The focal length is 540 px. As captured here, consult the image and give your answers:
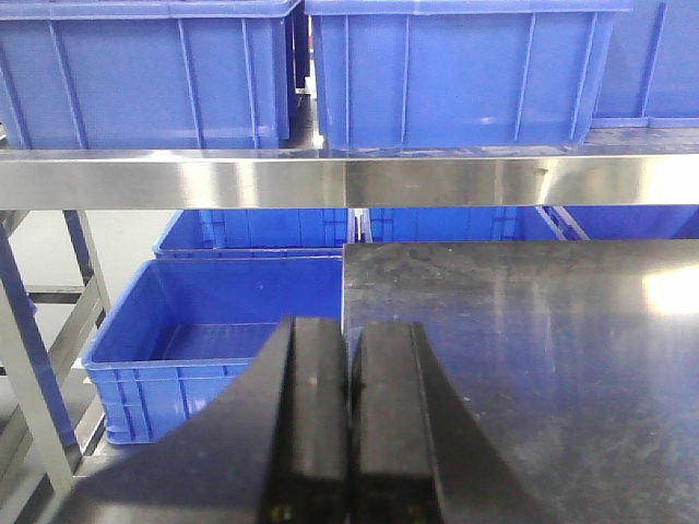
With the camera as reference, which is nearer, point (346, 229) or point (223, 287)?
point (223, 287)

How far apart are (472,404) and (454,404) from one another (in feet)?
1.110

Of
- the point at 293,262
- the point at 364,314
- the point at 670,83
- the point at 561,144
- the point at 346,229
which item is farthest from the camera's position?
the point at 346,229

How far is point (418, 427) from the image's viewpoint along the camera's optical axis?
0.081 m

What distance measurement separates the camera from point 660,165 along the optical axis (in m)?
0.578

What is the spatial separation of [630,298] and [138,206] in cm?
51.9

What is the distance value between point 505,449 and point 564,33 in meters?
0.439

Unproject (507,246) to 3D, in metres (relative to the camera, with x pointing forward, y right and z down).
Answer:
(0.608, 0.193, 0.009)

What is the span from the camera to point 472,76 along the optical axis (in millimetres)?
601

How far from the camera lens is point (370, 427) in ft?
0.267

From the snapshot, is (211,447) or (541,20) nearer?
(211,447)

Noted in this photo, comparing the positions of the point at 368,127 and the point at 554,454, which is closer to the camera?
the point at 554,454

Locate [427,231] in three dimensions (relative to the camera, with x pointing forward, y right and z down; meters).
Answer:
(1.271, 0.216, -0.014)

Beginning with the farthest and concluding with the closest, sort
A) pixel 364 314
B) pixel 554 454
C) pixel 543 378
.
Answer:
1. pixel 364 314
2. pixel 543 378
3. pixel 554 454

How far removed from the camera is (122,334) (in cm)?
96.7

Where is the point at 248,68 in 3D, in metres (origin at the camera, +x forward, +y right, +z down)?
(0.584, -0.095, -0.184)

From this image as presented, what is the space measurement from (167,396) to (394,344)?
0.835 m

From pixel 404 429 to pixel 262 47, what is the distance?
0.553 meters

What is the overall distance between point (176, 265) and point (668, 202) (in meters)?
0.886

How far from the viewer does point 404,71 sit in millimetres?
598

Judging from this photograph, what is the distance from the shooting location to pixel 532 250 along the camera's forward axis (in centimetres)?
60.5

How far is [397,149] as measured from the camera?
2.068 feet

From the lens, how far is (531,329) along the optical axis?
477 millimetres
